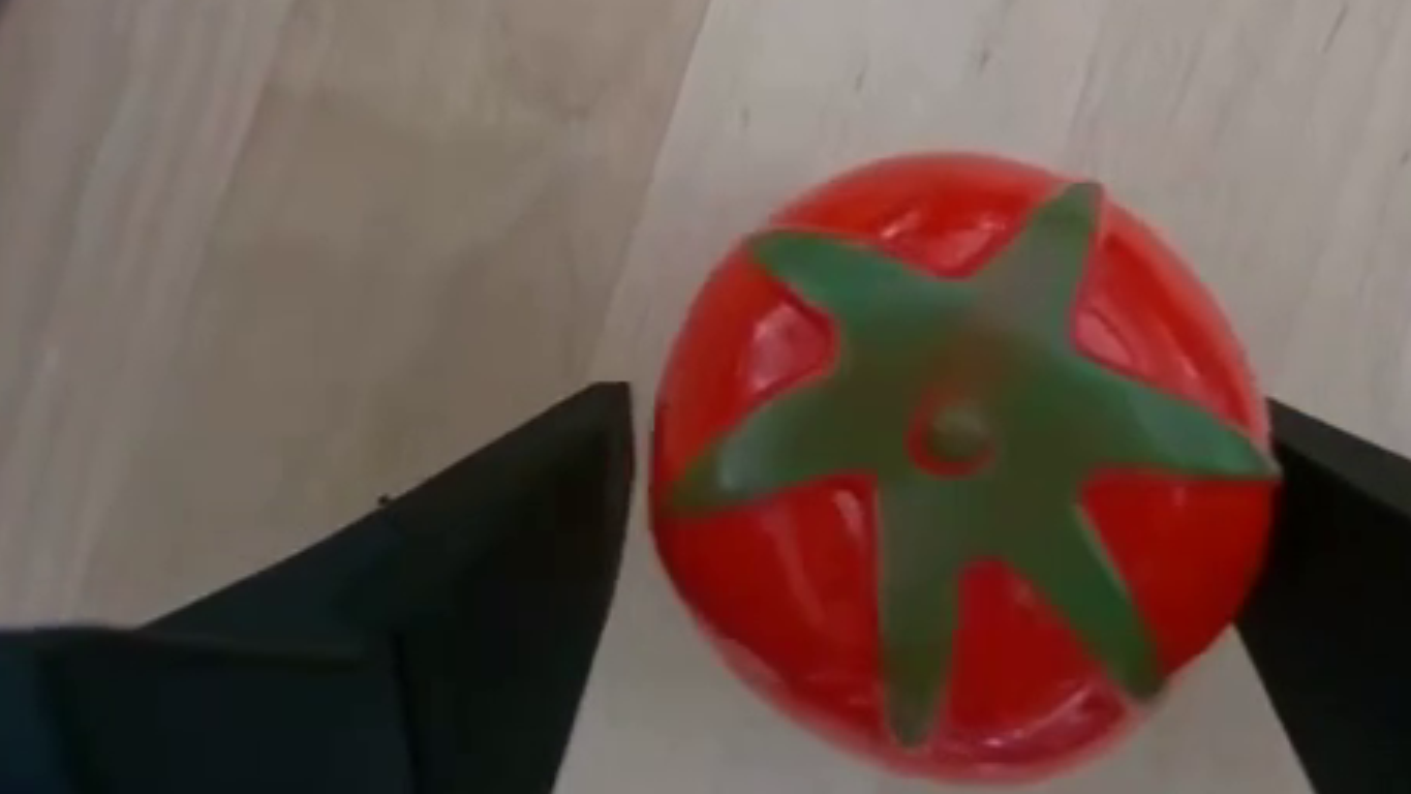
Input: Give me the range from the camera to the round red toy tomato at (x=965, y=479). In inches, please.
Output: 2.9 inches
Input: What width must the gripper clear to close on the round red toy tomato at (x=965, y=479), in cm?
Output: 4.7 centimetres
